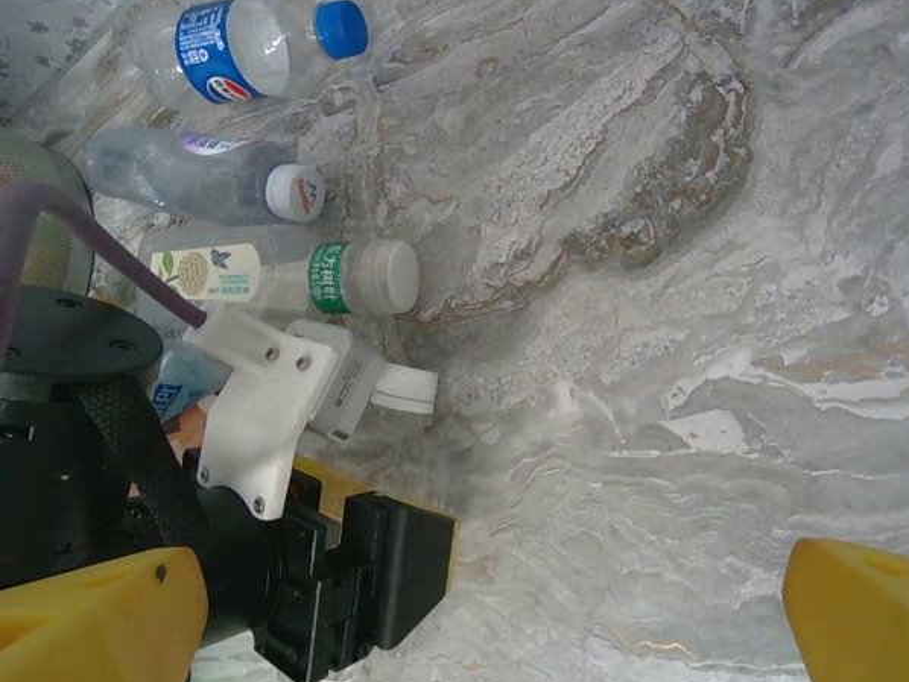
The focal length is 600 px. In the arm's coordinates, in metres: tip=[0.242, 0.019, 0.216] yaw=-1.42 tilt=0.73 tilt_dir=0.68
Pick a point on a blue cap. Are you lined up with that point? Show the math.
Blue cap: pixel (339, 20)
Spot straight below the gripper: (673, 490)
Error right in the image ≈ -0.160 m
Error up in the image ≈ 0.265 m
Image right, in the arm's axes = (cos(yaw), sin(yaw)) = (cos(-1.42), sin(-1.42)) = (0.150, -0.989)
Image up, in the arm's axes = (-sin(yaw), cos(yaw)) = (0.989, 0.150)
Move = error right × image right + error up × image up = -0.160 × (0.150, -0.989) + 0.265 × (0.989, 0.150) = (0.238, 0.198) m
New position = tip + move = (0.242, 0.019) + (0.238, 0.198) = (0.480, 0.217) m
Length of the move = √(0.238² + 0.198²) = 0.310 m
Lined up (within 0.02 m)? 0.310 ≥ 0.02, so no
